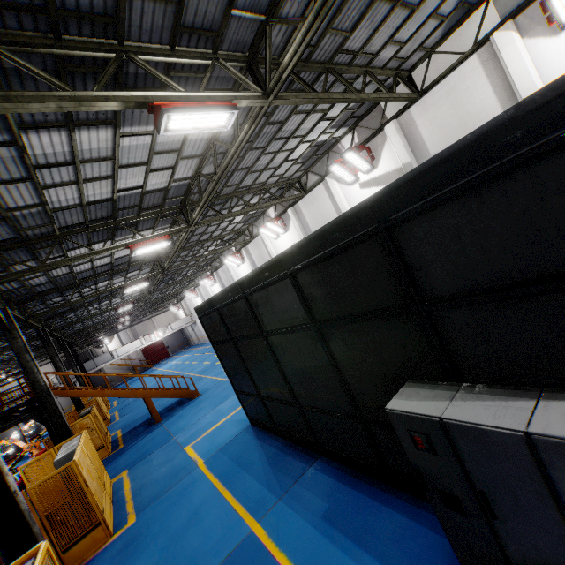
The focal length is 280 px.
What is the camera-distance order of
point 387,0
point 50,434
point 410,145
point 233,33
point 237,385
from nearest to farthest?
point 233,33 → point 387,0 → point 237,385 → point 410,145 → point 50,434

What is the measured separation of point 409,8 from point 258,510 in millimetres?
12772

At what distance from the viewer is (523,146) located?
2092mm

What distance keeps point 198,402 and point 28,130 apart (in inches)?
542

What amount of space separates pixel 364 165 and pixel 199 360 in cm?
2558

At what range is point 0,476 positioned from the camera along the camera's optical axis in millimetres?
5301

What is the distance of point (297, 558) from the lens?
452 cm

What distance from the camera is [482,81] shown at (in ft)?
30.8

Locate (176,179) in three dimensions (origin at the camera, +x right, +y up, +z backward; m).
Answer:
(-3.99, 3.85, -10.59)

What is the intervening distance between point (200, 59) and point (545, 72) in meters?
9.85

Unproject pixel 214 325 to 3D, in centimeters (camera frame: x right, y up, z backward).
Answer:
(-219, -137, -905)

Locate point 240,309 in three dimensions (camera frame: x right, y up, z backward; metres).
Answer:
(-1.05, -0.67, -7.07)

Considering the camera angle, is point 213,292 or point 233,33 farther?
point 213,292

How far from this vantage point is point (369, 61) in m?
9.10

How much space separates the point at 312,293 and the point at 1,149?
7.22 metres

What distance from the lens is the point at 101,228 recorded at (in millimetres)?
11148

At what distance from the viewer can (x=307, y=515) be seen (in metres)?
5.22

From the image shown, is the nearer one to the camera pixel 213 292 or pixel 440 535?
pixel 440 535

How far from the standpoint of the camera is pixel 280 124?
10.1 m

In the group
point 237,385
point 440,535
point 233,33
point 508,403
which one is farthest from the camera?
point 237,385

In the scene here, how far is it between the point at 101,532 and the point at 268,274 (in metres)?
8.23

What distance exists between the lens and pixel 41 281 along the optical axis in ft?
45.6

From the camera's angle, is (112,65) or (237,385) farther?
(237,385)
